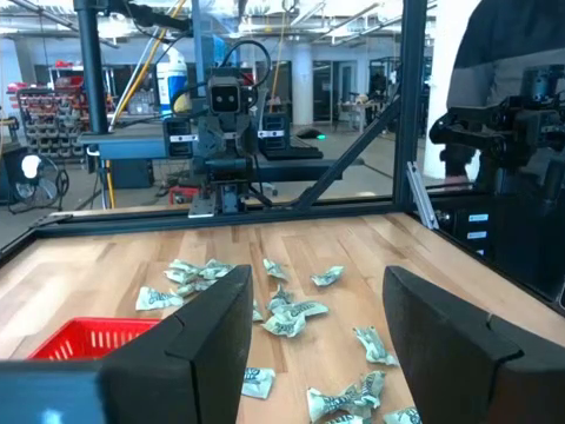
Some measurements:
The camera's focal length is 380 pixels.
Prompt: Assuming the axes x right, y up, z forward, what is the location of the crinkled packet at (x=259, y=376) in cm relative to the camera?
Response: (-2.0, -12.6, 29.8)

